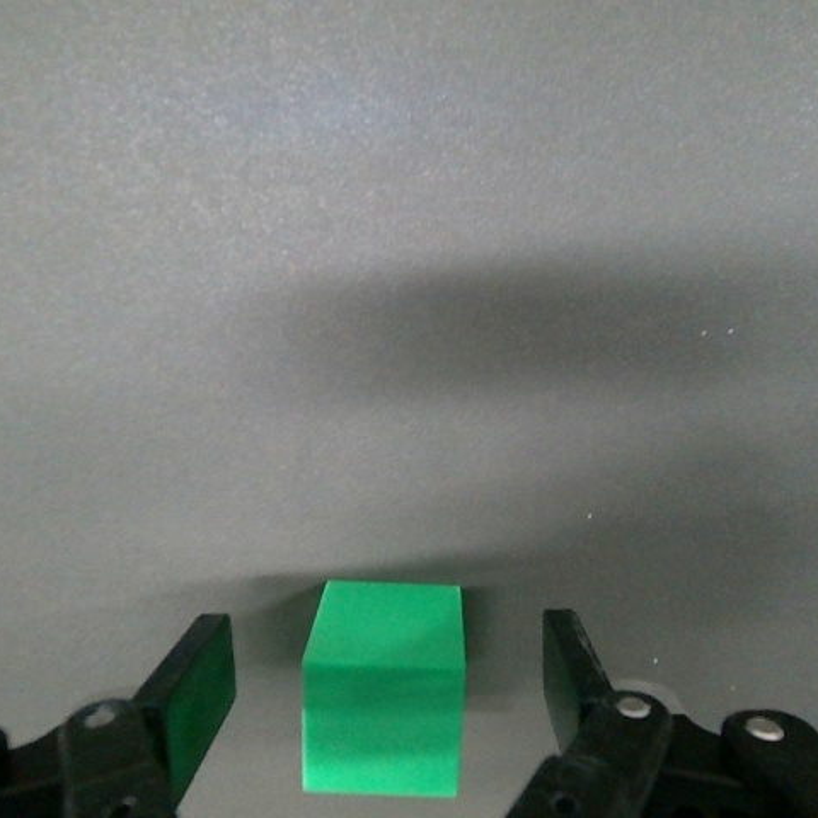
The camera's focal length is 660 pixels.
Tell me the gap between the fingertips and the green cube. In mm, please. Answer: 23
